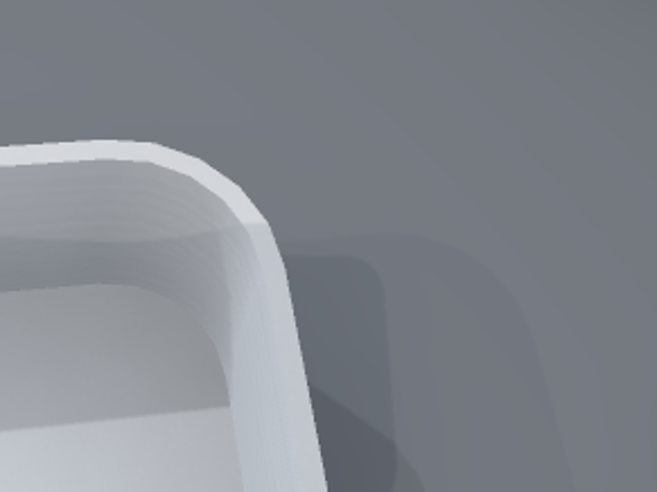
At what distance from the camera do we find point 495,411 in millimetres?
203

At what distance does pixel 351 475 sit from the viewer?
19.3 centimetres

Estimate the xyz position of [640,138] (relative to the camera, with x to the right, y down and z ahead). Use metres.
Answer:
(0.060, -0.021, 0.236)

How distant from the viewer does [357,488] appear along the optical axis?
19.2 cm

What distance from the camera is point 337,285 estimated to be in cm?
20.8

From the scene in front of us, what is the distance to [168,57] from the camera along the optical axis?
0.730 feet

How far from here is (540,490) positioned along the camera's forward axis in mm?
198

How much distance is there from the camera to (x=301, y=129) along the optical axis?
22.1cm

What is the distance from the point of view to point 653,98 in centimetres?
24.1

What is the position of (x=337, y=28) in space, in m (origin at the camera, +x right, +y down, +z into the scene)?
(0.002, -0.043, 0.233)

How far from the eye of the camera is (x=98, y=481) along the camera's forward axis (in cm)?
18.1

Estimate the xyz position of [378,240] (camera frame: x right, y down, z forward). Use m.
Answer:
(0.009, -0.001, 0.214)
